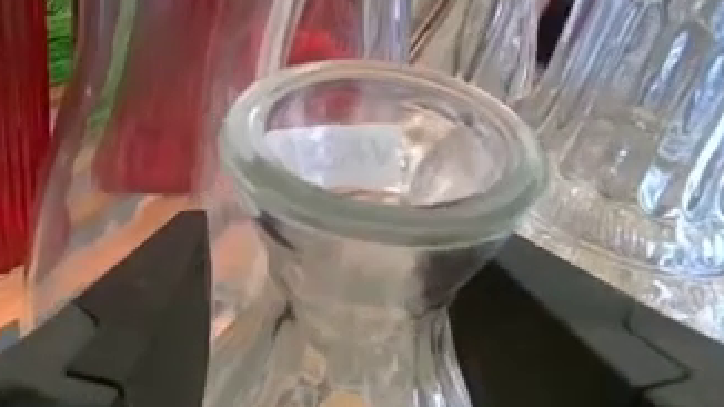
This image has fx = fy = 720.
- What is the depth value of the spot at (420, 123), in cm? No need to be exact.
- 10 centimeters
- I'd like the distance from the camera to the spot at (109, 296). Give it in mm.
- 75 millimeters
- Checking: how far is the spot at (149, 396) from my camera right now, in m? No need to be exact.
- 0.07 meters
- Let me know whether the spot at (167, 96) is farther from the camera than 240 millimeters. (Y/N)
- N
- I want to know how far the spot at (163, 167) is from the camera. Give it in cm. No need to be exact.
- 12 centimeters
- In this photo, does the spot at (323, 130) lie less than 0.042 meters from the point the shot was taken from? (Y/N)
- N
